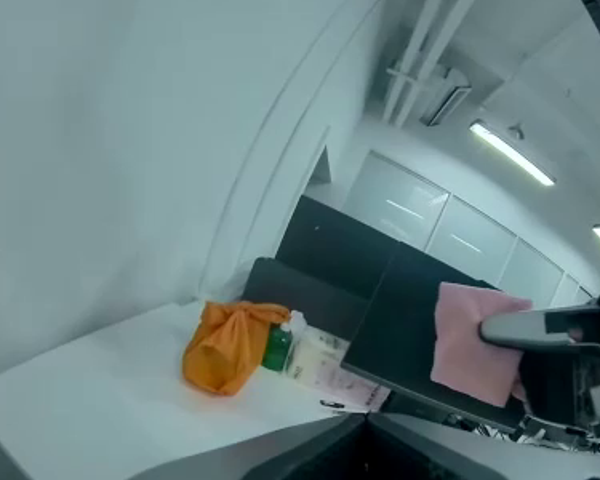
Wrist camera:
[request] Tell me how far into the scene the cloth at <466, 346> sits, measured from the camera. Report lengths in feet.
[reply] 0.6 feet
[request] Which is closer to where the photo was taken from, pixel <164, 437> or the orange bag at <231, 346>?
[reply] Pixel <164, 437>
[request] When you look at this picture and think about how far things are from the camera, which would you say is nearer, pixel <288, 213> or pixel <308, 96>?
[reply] Pixel <308, 96>
